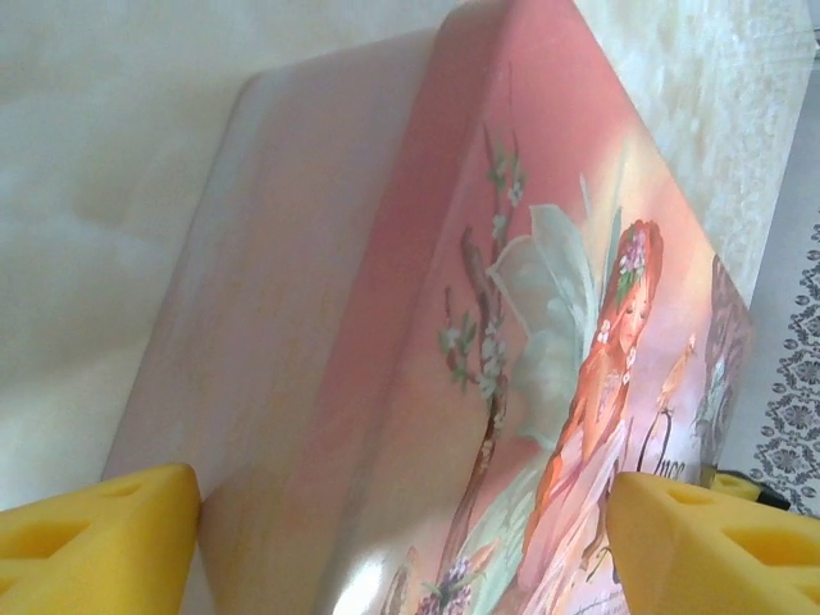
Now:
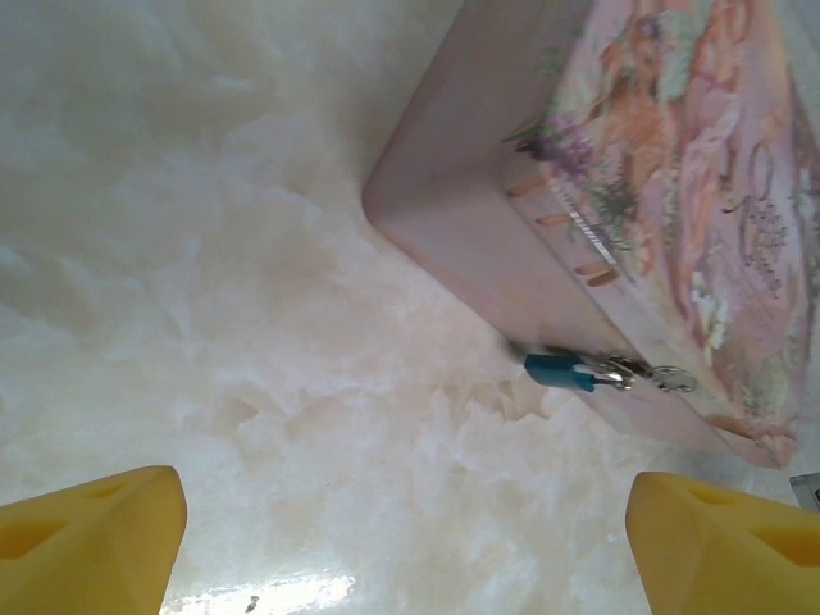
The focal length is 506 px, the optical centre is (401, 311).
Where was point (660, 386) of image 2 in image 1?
hidden
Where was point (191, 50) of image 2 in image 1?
out of view
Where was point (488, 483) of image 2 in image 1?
hidden
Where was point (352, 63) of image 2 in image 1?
out of view
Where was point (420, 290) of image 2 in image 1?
hidden
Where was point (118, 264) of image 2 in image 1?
out of view
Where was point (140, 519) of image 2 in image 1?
on the gripper
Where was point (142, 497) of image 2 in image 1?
on the gripper
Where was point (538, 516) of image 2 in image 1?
hidden
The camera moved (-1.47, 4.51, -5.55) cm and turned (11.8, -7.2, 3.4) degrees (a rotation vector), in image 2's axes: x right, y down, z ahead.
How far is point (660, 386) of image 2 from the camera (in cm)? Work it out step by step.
Same point in image 1: hidden, so can't triangulate
Estimated depth ~ 20.6 cm
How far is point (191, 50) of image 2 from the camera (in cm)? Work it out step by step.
Same point in image 1: out of view, so can't triangulate
Estimated depth ~ 15.7 cm
